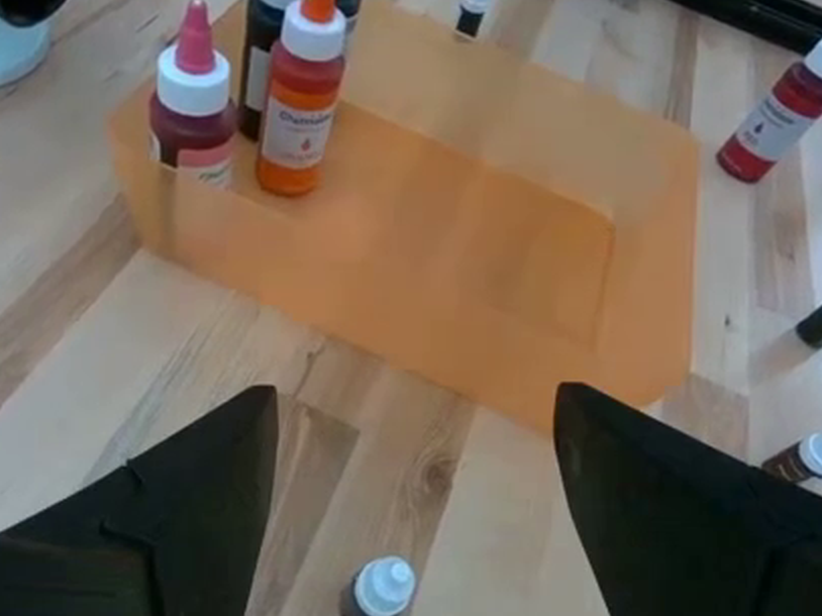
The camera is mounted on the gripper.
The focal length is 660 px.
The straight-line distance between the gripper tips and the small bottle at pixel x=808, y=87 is 43.2 cm.
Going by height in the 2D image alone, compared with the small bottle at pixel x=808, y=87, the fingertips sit lower.
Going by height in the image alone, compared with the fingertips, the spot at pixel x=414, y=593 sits lower.
